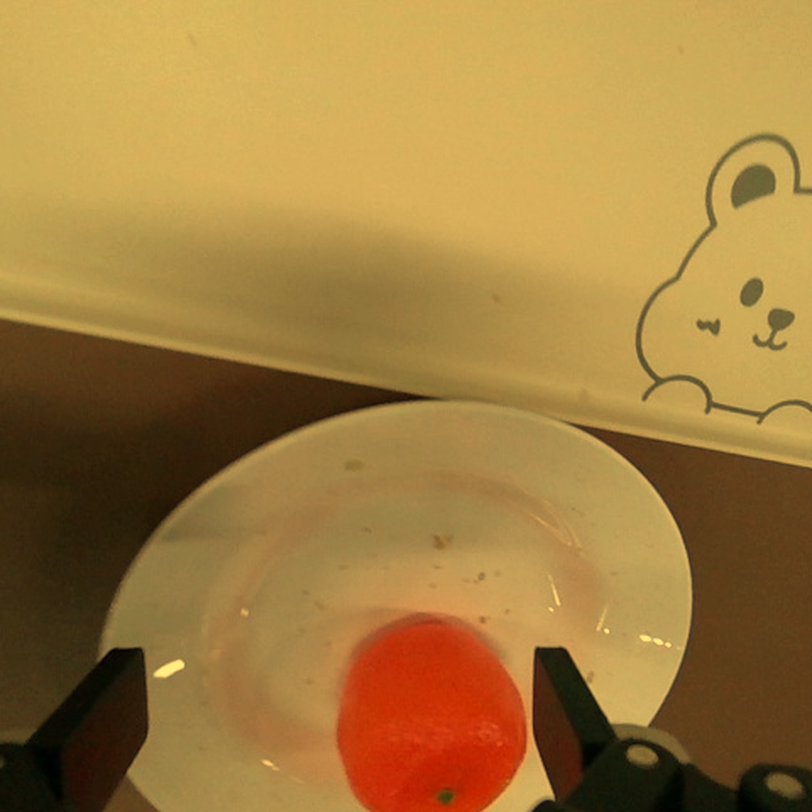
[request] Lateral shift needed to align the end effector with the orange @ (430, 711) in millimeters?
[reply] Estimate: 26 mm to the right.
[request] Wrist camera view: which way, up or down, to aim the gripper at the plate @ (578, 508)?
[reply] Needs to go up.
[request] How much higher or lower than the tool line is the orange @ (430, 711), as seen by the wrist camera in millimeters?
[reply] Offset is 43 mm down.
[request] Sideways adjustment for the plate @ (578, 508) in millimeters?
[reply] Roughly 81 mm to the right.
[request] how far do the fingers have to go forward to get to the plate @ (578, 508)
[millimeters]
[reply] Around 75 mm forward.
